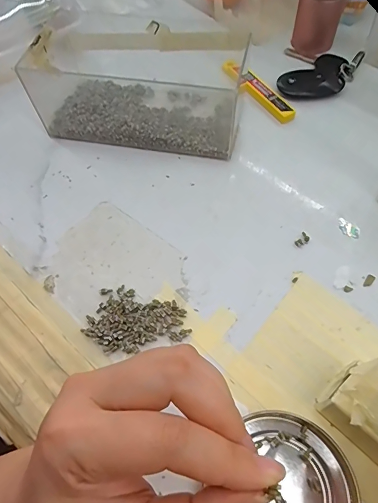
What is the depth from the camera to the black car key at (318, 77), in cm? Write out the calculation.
Opposite edges: (281, 94), (365, 52)
Actual size parallel to the image plane ≈ 9.2 cm
Size in pixels = sqrt((365 - 281)^2 + (94 - 52)^2) = 94 px
Focal length ≈ 380 px
Depth = focal length * actual size / size in pixels = 380 * 9.2 / 94 = 37.2 cm
